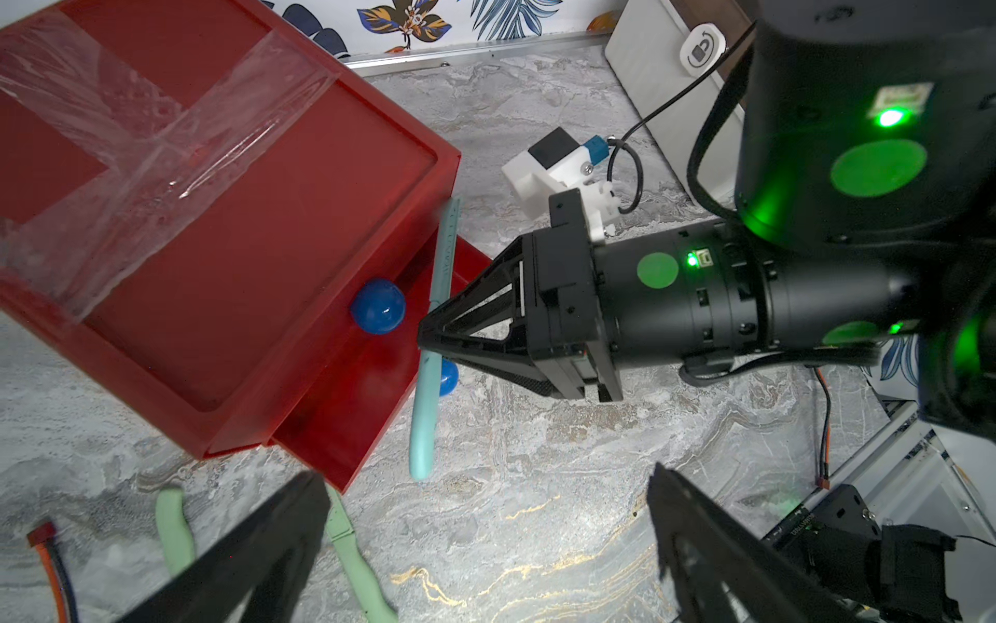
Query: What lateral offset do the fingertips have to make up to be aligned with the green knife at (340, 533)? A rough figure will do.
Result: Left: 14cm
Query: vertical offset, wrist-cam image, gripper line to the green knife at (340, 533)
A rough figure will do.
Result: Down: 24cm
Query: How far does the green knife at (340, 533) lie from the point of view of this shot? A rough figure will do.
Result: 32cm
